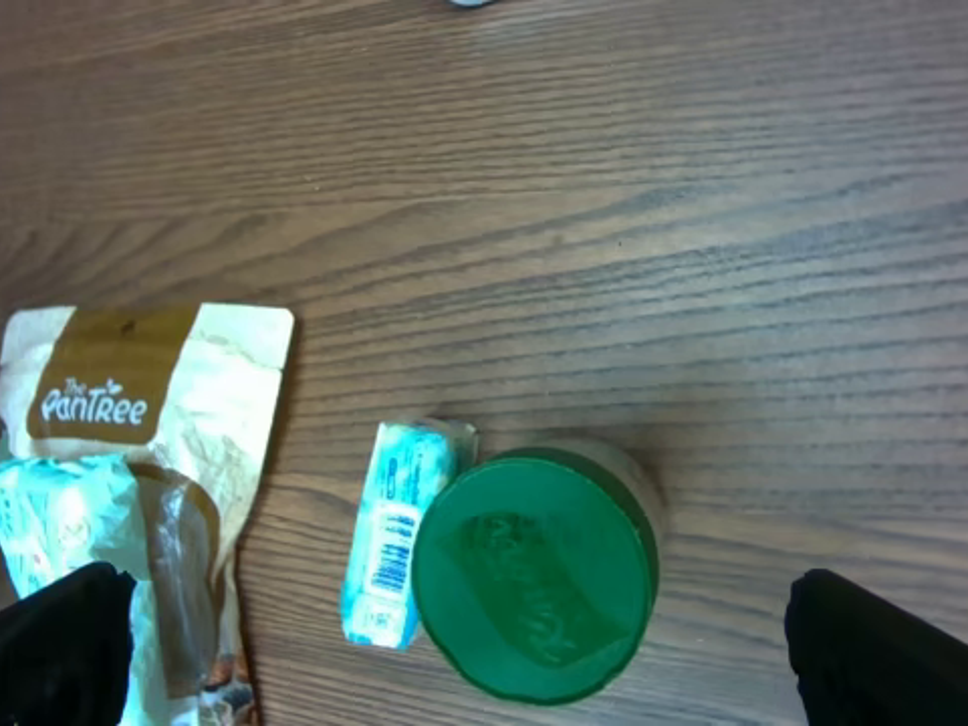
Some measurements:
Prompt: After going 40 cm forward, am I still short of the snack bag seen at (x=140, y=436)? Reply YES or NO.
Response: NO

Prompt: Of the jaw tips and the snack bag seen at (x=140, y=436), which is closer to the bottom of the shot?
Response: the jaw tips

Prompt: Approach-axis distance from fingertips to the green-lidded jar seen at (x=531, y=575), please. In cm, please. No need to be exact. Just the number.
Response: 6

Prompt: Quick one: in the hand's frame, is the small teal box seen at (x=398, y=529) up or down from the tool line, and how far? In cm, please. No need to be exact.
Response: down 7

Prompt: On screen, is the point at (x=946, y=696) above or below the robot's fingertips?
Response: below

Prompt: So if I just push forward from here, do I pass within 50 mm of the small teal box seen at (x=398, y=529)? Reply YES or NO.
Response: NO

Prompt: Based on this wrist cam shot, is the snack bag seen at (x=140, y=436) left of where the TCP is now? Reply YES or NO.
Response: YES

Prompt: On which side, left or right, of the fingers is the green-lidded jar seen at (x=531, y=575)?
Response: right

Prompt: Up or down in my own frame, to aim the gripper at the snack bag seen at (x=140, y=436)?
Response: down

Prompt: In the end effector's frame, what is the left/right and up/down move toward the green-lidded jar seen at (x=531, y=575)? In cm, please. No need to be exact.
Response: right 1, down 5

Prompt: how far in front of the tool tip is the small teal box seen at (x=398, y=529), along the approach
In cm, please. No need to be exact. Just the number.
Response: 11

